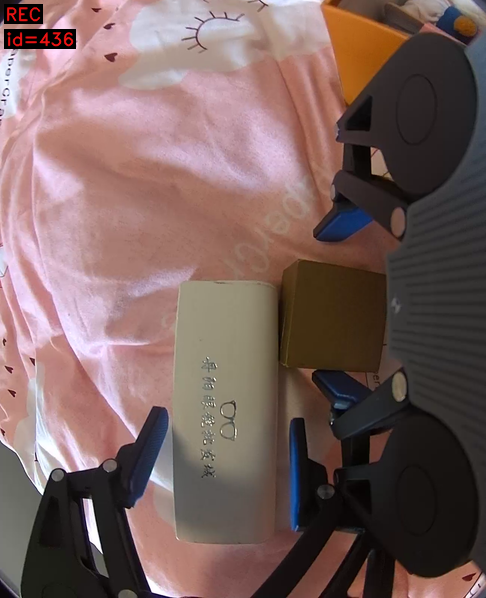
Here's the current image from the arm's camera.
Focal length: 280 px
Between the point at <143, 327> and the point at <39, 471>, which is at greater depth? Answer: The point at <39, 471>
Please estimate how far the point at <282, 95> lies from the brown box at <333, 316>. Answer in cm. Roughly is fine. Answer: 15 cm
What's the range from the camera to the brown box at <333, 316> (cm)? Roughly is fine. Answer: 15 cm
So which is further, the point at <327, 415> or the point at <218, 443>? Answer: The point at <327, 415>
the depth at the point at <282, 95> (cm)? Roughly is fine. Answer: 15 cm
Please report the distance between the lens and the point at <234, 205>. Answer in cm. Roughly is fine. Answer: 17 cm
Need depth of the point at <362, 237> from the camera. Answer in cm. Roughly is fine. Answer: 16 cm
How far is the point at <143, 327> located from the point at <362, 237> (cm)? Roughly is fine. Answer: 15 cm
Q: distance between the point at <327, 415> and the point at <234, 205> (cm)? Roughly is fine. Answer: 15 cm
